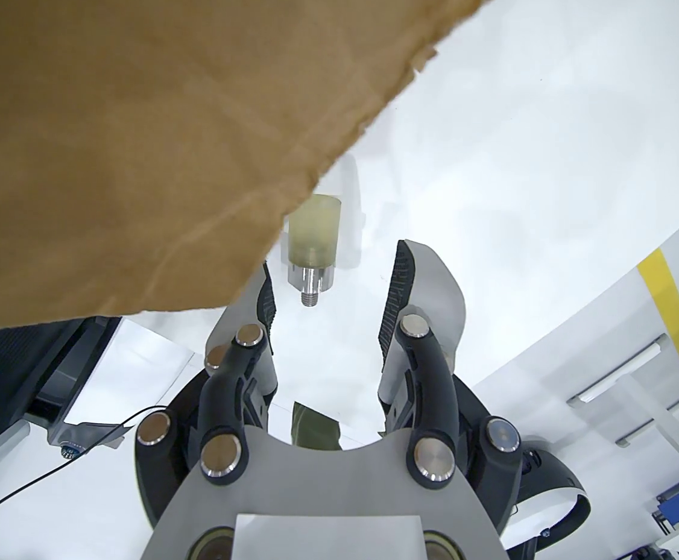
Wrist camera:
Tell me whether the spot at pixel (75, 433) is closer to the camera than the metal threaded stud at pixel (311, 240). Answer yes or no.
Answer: no
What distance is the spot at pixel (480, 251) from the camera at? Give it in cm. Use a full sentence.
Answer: The z-distance from the camera to the spot at pixel (480, 251) is 17.5 cm.
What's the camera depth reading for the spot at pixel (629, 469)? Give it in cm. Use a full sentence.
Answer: The distance from the camera to the spot at pixel (629, 469) is 188.8 cm.
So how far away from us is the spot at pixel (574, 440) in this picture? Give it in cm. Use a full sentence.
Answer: The camera is separated from the spot at pixel (574, 440) by 154.6 cm.
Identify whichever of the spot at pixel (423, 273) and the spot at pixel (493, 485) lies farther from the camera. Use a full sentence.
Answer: Between the spot at pixel (423, 273) and the spot at pixel (493, 485), the object deeper in the scene is the spot at pixel (423, 273).
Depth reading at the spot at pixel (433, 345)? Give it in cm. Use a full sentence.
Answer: The camera is separated from the spot at pixel (433, 345) by 8.4 cm.
